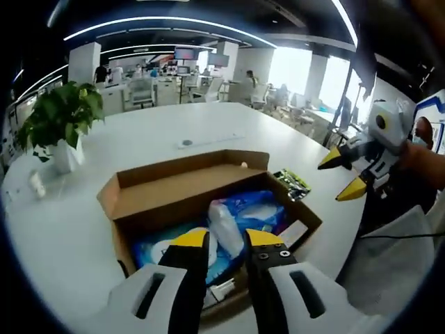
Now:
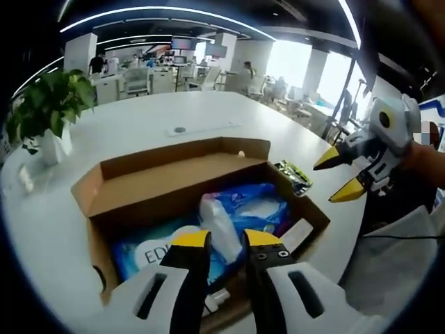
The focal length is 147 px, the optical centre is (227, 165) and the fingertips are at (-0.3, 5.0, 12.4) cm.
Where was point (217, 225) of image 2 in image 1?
[223, 225]
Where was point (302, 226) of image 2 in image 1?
[298, 226]
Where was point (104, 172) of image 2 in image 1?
[121, 181]
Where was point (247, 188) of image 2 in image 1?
[248, 194]
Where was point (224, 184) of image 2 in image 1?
[229, 191]
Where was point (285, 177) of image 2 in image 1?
[283, 184]
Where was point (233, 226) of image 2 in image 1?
[237, 226]
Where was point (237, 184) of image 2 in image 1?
[240, 192]
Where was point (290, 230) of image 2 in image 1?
[286, 230]
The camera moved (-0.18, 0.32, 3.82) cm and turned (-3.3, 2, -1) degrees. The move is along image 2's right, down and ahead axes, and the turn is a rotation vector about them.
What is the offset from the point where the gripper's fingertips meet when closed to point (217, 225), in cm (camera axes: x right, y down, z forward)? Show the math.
Match in image 1: (223, 225)
Lens distortion: too large to triangulate
Depth by eye ≈ 16.9 cm
Right of the camera ≈ -1.2 cm
Down from the camera ≈ 7.3 cm
Offset = (right, down, depth) - fingertips = (-1.2, 7.3, 16.9) - (-0.3, 5.0, 12.4) = (-0.9, 2.3, 4.5) cm
Is that point where the fingertips would close? no
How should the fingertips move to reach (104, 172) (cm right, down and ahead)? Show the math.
Match in image 1: (121, 181)
Lens distortion: too large to triangulate
Depth by eye ≈ 21.8 cm
Right of the camera ≈ -24.8 cm
Down from the camera ≈ 1.3 cm
Offset = (right, down, depth) - fingertips = (-24.8, 1.3, 21.8) - (-0.3, 5.0, 12.4) = (-24.5, -3.7, 9.4) cm
Is that point where the fingertips would close? no
